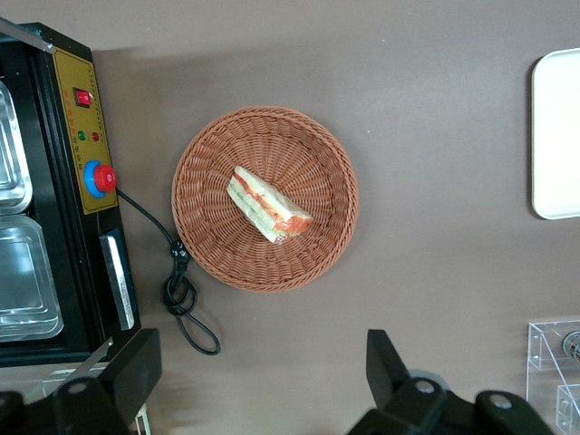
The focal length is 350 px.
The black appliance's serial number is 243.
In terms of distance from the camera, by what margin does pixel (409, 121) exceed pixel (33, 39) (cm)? 14.8 centimetres
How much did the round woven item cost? The photo doesn't show what it cost, so I can't tell.
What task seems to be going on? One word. Cooking
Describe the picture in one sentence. A wrapped sandwich sits in a round wicker basket on a grey surface, beside a black appliance with a cord, a white tray at the right and black robot parts along the bottom edge.
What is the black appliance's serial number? The black appliance's serial number is 243.
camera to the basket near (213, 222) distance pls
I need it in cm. 60.0 centimetres
